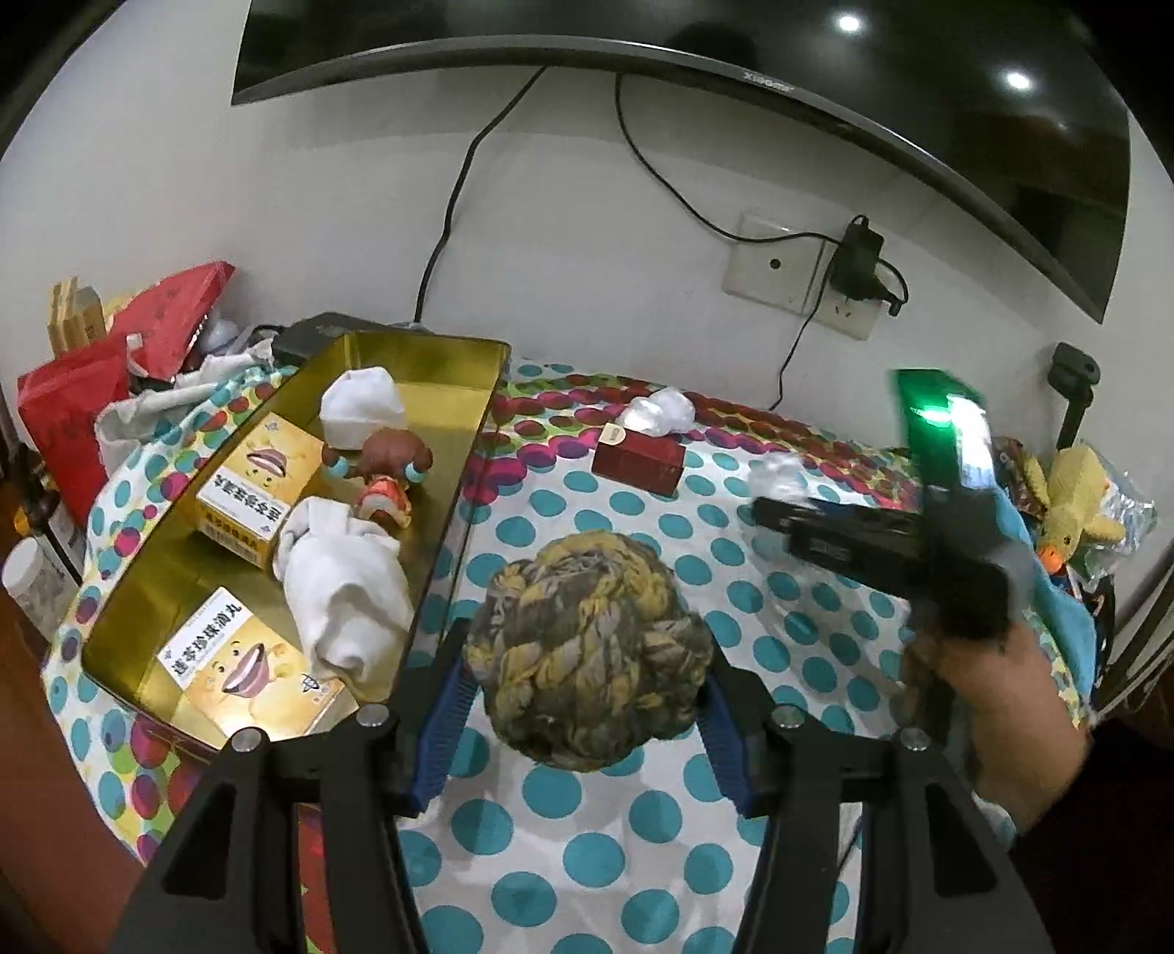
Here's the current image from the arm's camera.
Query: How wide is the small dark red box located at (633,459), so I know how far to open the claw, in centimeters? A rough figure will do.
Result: Around 4 centimeters across.
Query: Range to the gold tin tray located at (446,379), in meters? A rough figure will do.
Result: I'd say 0.36 meters.
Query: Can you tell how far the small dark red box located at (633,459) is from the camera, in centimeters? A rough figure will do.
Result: Somewhere near 31 centimeters.
